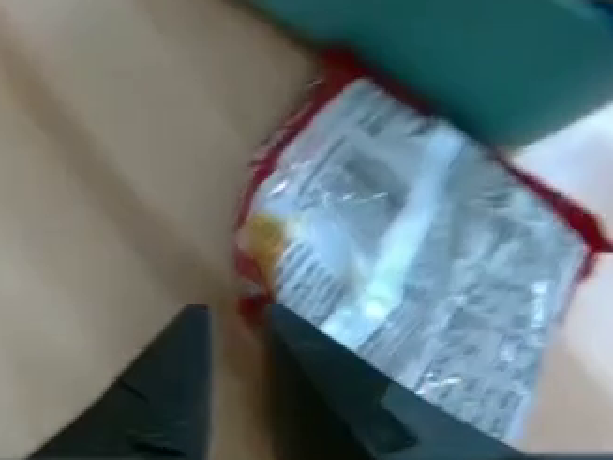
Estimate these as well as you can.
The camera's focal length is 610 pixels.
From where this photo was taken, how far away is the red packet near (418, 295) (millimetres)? Around 161 millimetres
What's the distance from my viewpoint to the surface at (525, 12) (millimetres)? Around 172 millimetres
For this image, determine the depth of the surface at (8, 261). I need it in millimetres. Around 167 millimetres
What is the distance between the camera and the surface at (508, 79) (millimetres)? Around 194 millimetres
